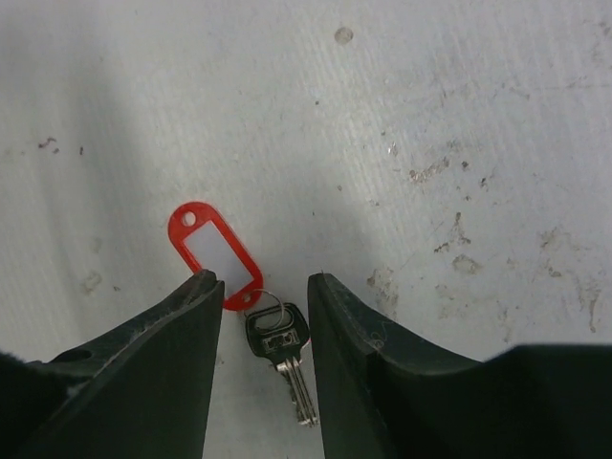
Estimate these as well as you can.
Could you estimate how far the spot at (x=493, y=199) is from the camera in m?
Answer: 0.163
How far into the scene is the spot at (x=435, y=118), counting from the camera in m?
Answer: 0.162
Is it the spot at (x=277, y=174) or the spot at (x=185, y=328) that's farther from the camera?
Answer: spot at (x=277, y=174)
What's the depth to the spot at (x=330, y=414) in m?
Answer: 0.101
